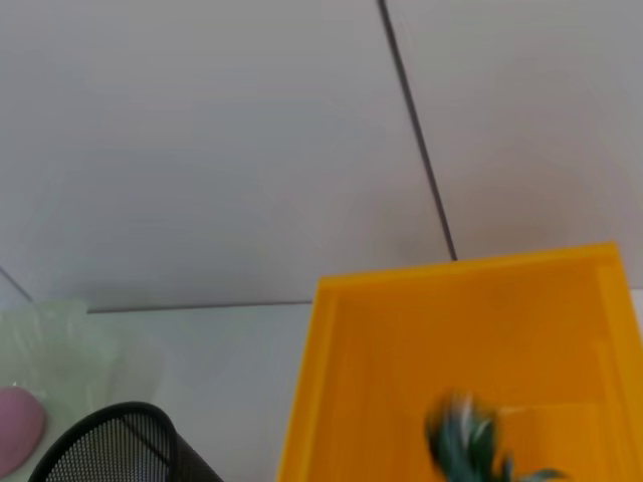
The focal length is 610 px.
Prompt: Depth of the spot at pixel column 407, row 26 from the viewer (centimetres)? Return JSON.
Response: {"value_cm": 29.3}

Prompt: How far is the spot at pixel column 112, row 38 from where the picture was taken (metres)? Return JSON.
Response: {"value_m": 0.338}

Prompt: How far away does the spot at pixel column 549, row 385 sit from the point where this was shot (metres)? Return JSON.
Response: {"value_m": 0.337}

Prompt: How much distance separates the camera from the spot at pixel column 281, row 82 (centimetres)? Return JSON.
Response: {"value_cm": 33.2}

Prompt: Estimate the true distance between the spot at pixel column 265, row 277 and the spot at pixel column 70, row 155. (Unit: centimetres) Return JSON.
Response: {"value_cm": 16.0}

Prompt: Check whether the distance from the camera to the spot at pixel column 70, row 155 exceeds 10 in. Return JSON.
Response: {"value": true}

